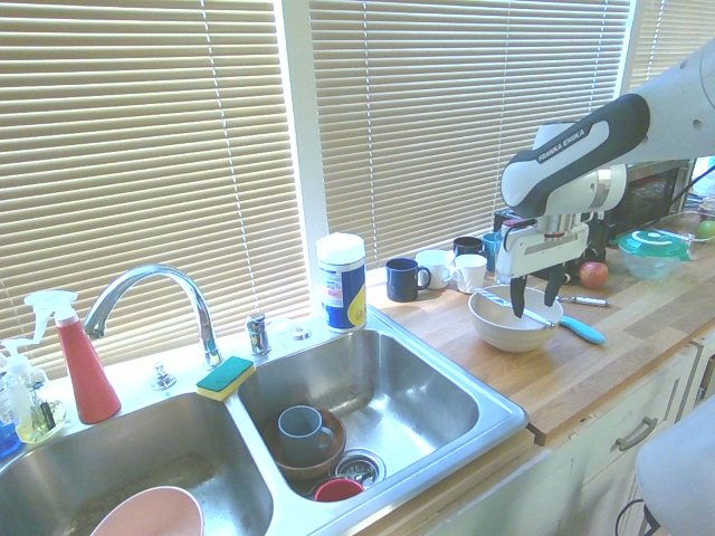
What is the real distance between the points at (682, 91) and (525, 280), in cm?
42.0
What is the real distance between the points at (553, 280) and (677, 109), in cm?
45.9
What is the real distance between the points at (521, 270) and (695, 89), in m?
0.398
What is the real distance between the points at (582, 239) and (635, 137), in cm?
39.1
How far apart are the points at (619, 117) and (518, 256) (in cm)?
31.9
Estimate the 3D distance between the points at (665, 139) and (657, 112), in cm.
2.9
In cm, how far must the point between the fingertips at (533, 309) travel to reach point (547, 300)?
4.0
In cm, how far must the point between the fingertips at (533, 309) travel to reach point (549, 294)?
4.6
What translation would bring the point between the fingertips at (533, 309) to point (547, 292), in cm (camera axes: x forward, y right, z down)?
0.9, 3.2, -3.4
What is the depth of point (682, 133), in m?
0.445
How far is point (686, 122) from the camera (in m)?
0.437
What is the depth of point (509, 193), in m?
0.650
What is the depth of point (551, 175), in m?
0.575
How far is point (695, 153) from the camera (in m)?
0.462
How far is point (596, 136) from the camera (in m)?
0.506
